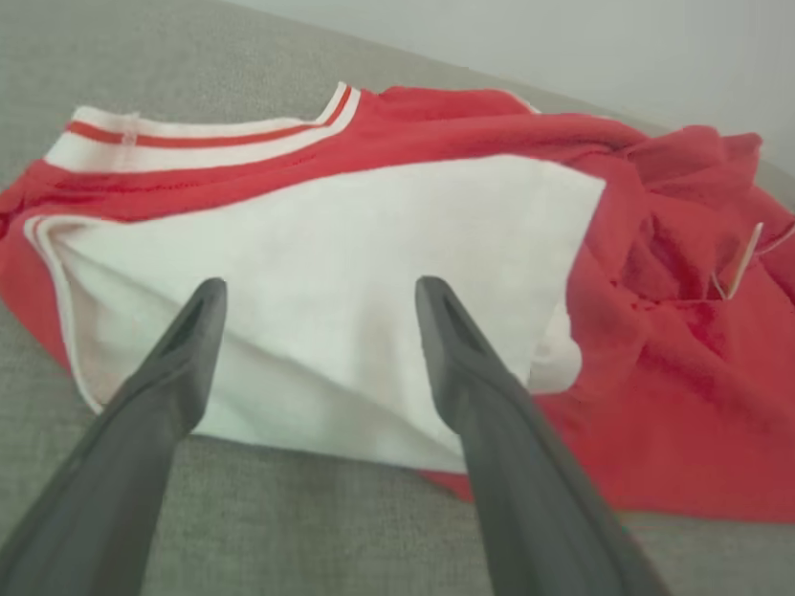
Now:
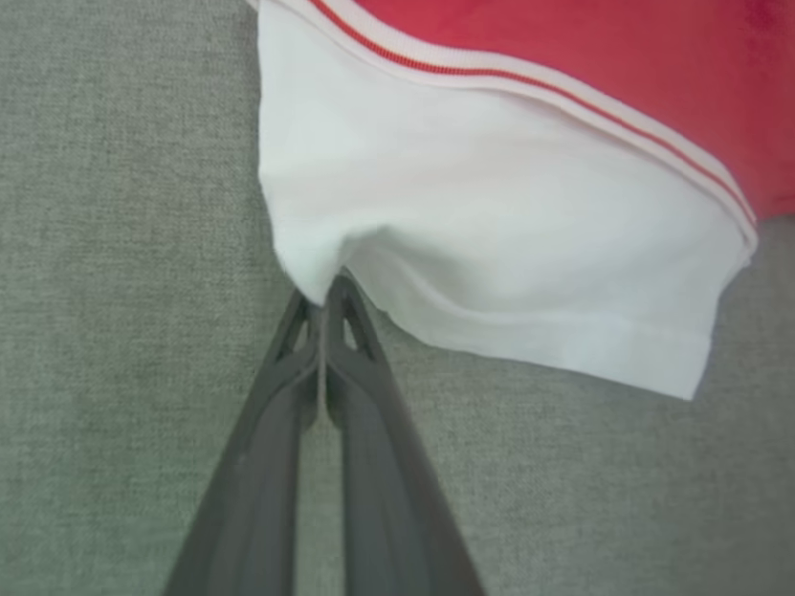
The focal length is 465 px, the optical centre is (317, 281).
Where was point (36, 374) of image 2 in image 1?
out of view
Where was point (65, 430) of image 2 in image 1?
out of view
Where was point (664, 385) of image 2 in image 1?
out of view
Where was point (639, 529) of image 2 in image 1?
out of view
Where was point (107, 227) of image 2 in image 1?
out of view
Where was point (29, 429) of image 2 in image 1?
out of view
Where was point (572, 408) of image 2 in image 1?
out of view
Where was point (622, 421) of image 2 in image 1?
out of view
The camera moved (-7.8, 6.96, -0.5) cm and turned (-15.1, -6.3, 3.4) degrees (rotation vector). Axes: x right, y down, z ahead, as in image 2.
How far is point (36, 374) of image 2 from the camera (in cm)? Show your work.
In image 1: out of view, so can't triangulate
Depth ~ 10.8 cm
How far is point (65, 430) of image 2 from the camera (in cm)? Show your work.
In image 1: out of view, so can't triangulate
Depth ~ 10.7 cm
